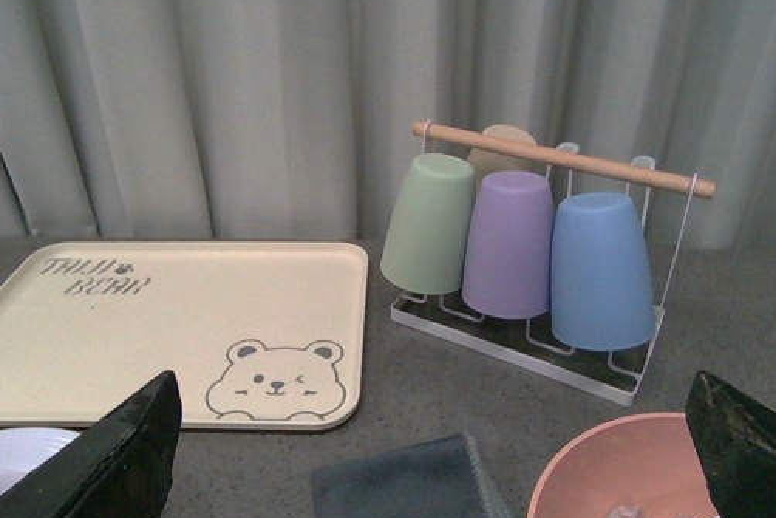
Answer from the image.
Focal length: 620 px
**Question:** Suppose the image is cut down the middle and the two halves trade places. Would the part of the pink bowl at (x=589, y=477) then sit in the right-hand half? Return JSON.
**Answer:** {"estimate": "no"}

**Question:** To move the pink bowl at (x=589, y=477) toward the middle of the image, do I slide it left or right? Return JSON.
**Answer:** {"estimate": "left"}

